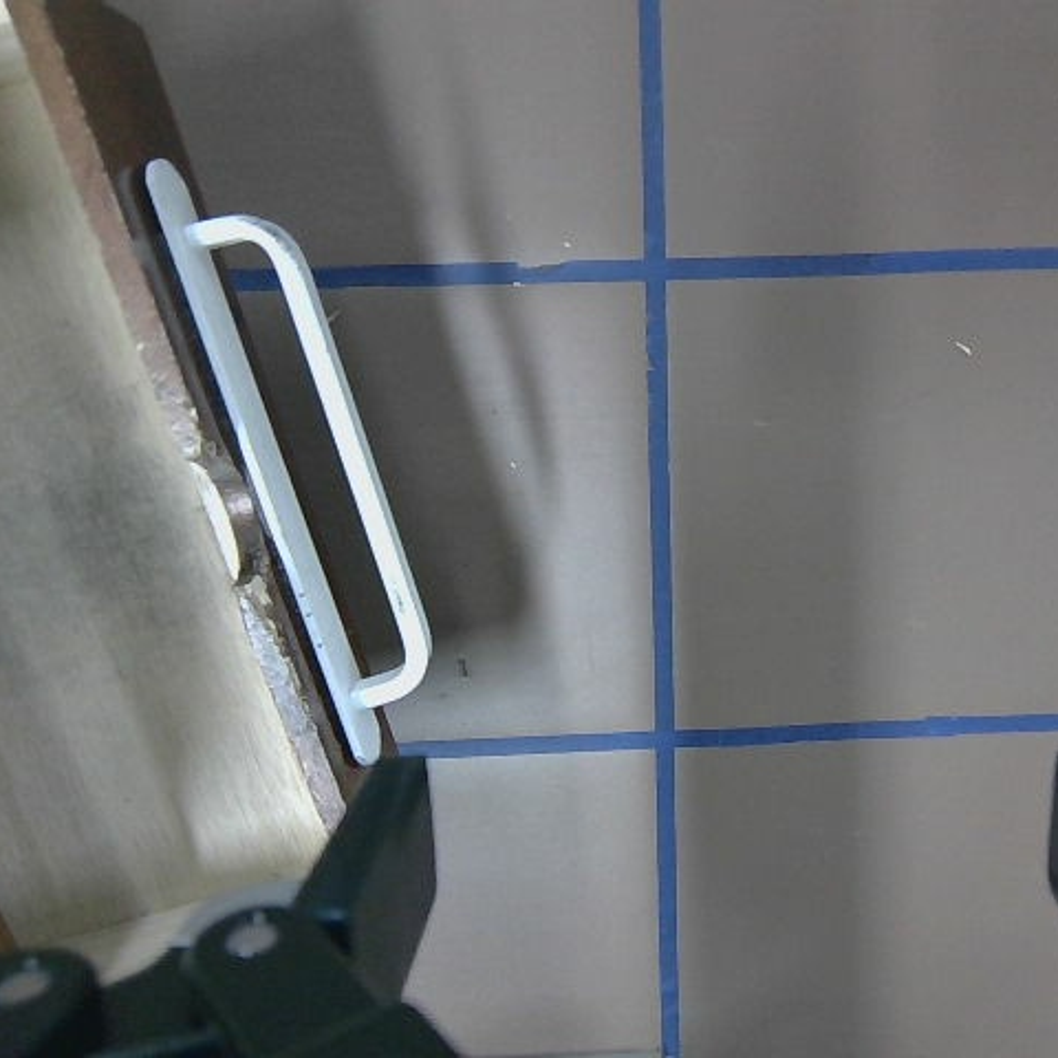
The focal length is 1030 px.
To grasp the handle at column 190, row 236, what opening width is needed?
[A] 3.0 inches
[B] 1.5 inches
B

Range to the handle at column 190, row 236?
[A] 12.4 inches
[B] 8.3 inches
A

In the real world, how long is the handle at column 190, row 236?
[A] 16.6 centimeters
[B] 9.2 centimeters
A

